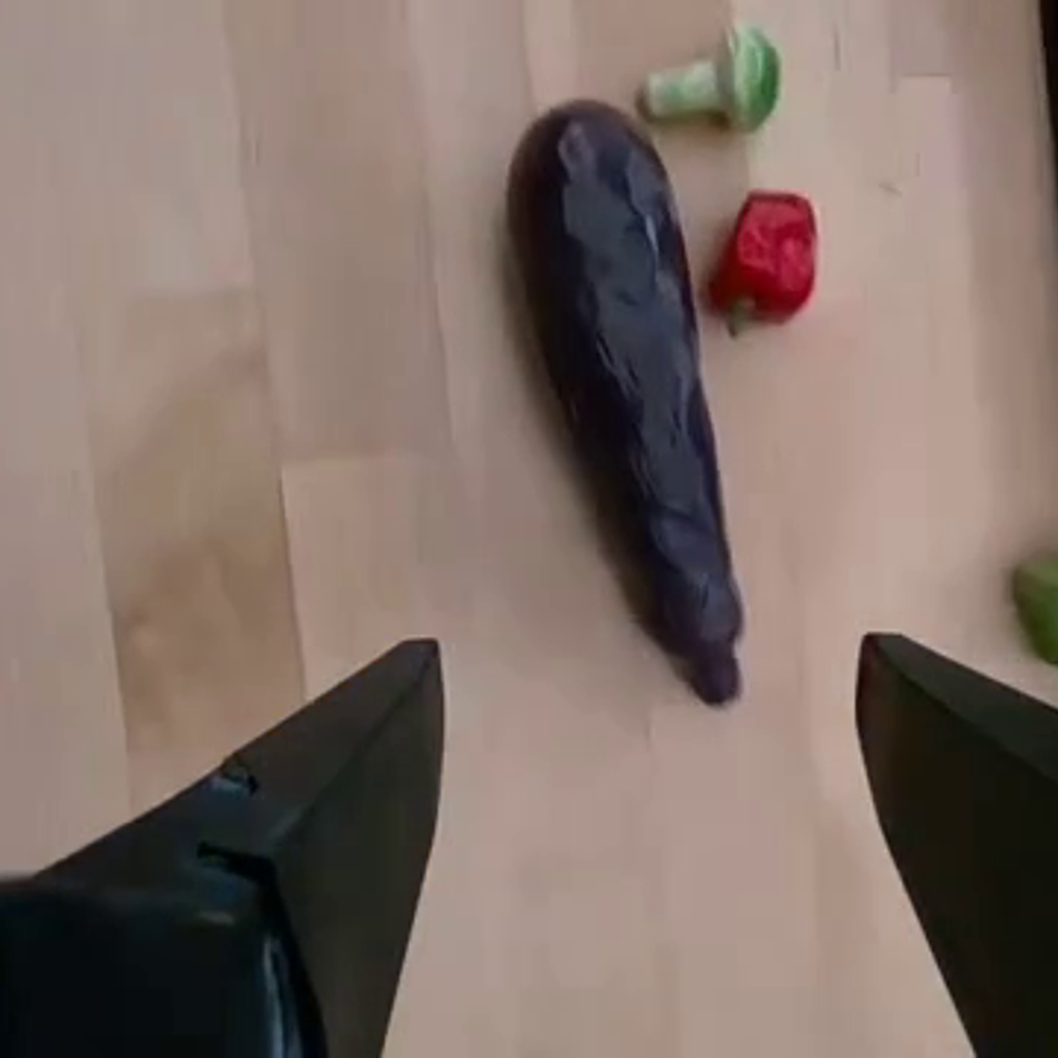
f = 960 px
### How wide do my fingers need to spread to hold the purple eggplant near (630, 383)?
36 mm

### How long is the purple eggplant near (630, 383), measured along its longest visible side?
162 mm

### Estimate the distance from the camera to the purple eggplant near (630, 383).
235 mm

